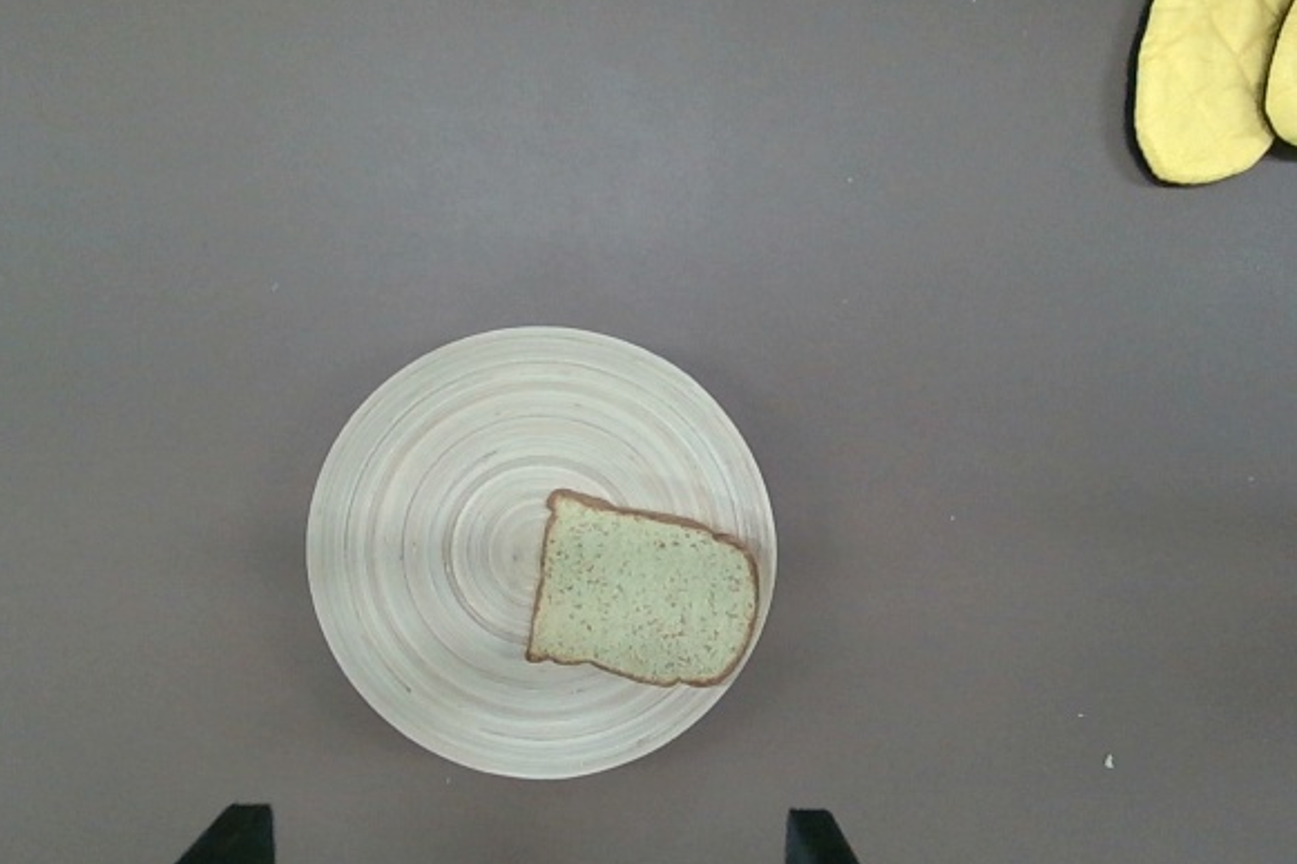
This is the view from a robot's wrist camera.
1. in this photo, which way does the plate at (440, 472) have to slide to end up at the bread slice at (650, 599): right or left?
right
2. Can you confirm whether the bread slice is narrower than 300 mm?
yes
